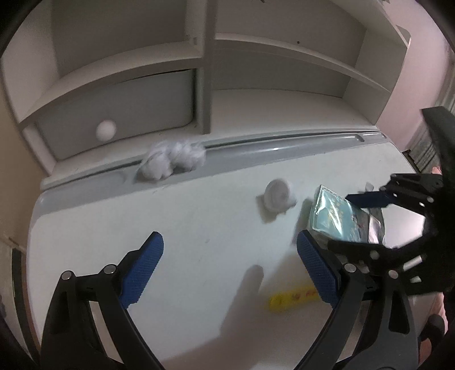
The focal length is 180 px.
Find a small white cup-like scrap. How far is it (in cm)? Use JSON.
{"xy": [277, 196], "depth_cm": 15.4}
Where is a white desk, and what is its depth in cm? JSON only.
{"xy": [142, 228], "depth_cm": 14.2}
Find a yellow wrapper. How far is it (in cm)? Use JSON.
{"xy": [293, 300], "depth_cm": 10.9}
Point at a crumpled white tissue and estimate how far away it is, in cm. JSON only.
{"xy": [173, 161], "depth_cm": 16.9}
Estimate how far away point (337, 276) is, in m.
0.06
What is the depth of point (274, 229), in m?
0.15
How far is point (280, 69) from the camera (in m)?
0.32
